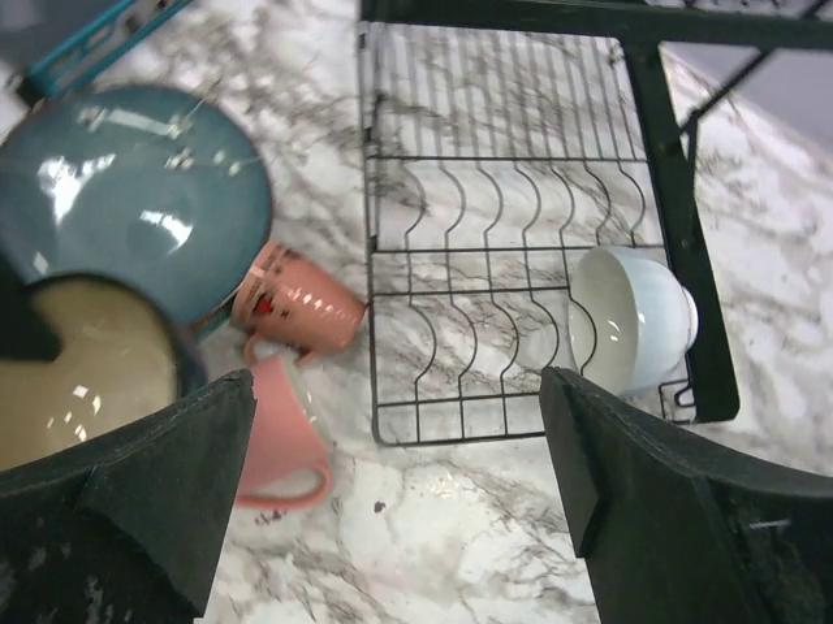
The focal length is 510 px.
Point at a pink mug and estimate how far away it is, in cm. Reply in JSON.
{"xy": [290, 441], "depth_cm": 33.2}
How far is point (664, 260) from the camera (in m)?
0.499
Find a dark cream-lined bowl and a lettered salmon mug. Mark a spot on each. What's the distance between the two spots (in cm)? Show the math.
Dark cream-lined bowl: at (125, 363), depth ≈ 24.3 cm
Lettered salmon mug: at (290, 302), depth ≈ 36.8 cm
Gap in the image plane ≈ 5.8 cm
Depth gap = 36.8 − 24.3 = 12.5 cm
Total distance = √(gap in the image plane² + depth gap²) = √(5.8² + 12.5²) = 13.8 cm
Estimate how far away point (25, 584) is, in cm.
6.5
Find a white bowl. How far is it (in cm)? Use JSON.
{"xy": [643, 315], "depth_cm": 34.2}
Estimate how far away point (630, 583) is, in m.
0.093
